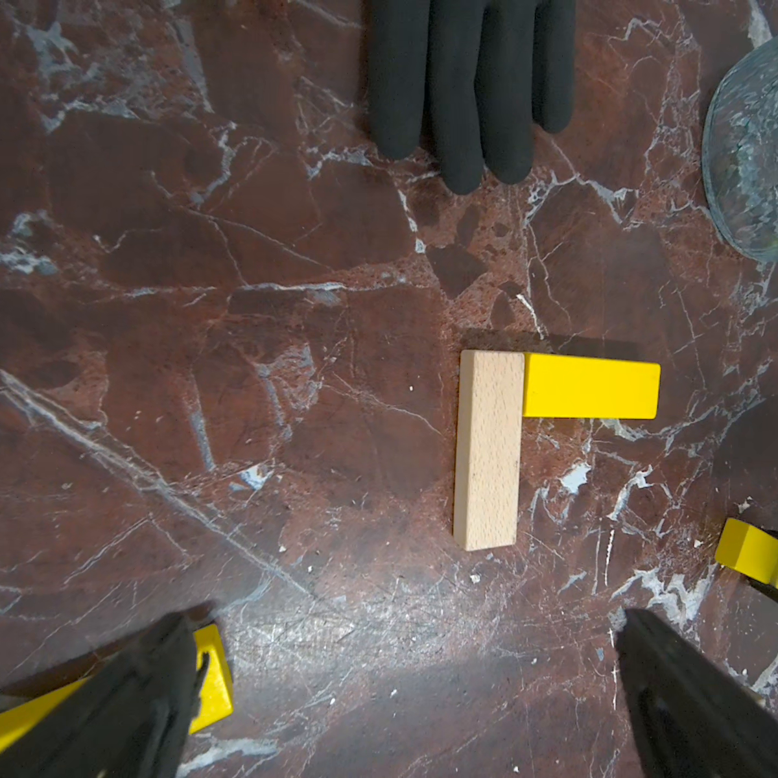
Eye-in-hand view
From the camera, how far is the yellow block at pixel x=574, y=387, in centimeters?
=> ~22.4 cm.
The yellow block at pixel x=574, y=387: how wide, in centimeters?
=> ~2.9 cm.
